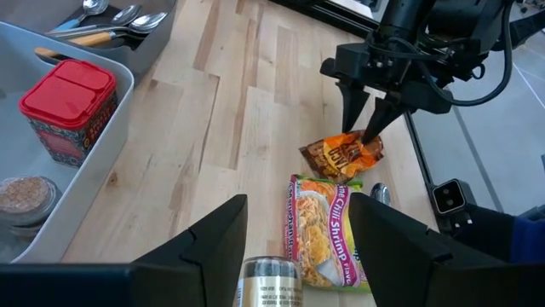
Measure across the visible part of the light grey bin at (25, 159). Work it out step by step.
Physical size ≈ 18.1 cm
Edges: (67, 44), (67, 247)
Size in the image = 247 - 44 = 203 px
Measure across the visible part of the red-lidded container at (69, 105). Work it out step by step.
Physical size ≈ 8.1 cm
Edges: (43, 143), (93, 65)
Size in the image = sqrt((93 - 43)^2 + (143 - 65)^2) = 93 px
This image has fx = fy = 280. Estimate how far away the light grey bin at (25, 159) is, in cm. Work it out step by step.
Distance = focal length * physical size / size in the image = 280 * 18.1 / 203 = 25.0 cm
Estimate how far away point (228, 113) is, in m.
0.386
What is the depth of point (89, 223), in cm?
25.5
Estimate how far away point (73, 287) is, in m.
0.036
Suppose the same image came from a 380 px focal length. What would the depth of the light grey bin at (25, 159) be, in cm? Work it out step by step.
Distance = focal length * physical size / size in the image = 380 * 18.1 / 203 = 33.9 cm
